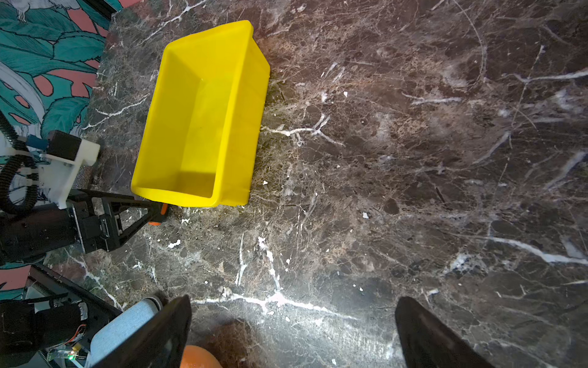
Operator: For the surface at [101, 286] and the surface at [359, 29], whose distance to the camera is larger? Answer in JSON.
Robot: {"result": "surface at [101, 286]"}
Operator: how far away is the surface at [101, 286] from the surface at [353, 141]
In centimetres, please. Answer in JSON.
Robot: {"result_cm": 56.5}
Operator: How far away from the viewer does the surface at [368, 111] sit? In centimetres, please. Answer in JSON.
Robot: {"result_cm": 26.7}
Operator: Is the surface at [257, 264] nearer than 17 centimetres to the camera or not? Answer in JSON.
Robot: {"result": false}
